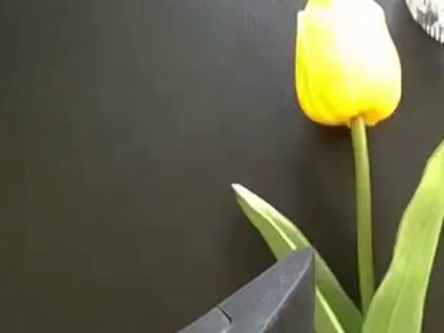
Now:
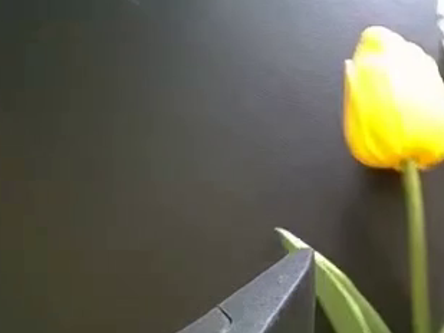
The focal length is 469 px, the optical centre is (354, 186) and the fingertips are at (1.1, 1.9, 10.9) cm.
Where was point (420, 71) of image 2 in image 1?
[367, 29]
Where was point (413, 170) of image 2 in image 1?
[360, 126]
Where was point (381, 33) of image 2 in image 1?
out of view
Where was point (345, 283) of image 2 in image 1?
[296, 237]
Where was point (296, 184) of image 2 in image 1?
[249, 137]
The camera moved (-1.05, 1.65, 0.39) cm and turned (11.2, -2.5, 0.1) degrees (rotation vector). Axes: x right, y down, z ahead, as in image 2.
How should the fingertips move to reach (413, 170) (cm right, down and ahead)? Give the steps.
In image 1: (360, 126)
Lens distortion: small
With the camera's turn undone = (360, 126) rotated by (-11.2, 2.5, -0.1) degrees = (380, 218)
Disparity in y = 218 - 170 = 48 px
Pixels from centre = 218 - 186 = 32 px
Depth = (focal length · move down - pixels from centre · move ahead) / disparity = (469 · 1.65 - 32 · 0.39) / 48 = (773.85 - 12.48) / 48 = 761.37 / 48 = 15.9 cm
Right of the camera = (x - centre x) · depth / focal length = (413 - 354) · 15.9 / 469 = 2.0 cm
Down from the camera = (y - centre y) · depth / focal length = (170 - 186) · 15.9 / 469 = -0.5 cm
From the fingertips = (right, down, depth) - fingertips = (2.0, -0.5, 15.9) - (1.1, 1.9, 10.9) = (0.9, -2.4, 5.0) cm
Is that point where the fingertips would close? no
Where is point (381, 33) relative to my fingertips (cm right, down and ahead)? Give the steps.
In image 1: out of view, so can't triangulate
Depth ≈ 16.0 cm
Right of the camera = (x - centre x) · depth / focal length = (381 - 354) · 16.0 / 469 = 0.9 cm
Down from the camera = (y - centre y) · depth / focal length = (33 - 186) · 16.0 / 469 = -5.2 cm
From the fingertips = (right, down, depth) - fingertips = (0.9, -5.2, 16.0) - (1.1, 1.9, 10.9) = (-0.2, -7.1, 5.1) cm
Is that point where the fingertips would close? no
